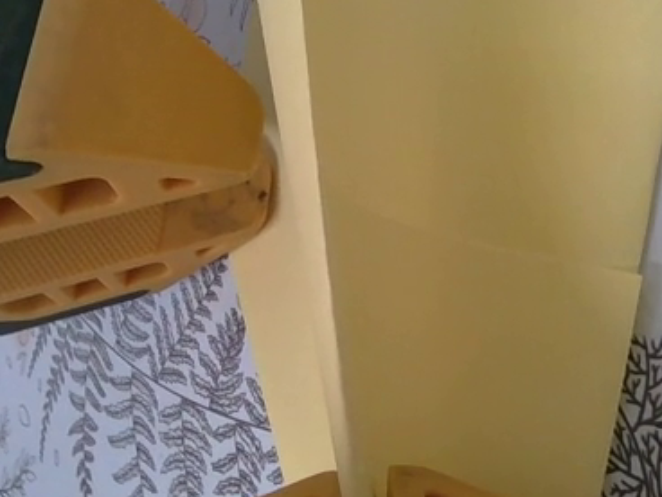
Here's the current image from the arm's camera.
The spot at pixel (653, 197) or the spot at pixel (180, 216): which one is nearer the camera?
the spot at pixel (653, 197)
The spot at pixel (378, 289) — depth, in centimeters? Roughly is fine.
approximately 10 cm
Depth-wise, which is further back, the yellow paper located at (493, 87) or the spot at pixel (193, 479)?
the spot at pixel (193, 479)
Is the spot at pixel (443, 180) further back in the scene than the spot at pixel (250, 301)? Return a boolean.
false
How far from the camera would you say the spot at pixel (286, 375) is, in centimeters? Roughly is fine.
approximately 13 cm
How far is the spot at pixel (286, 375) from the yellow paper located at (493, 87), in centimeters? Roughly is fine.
approximately 7 cm
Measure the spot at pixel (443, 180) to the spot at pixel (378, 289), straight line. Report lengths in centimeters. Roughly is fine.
approximately 2 cm
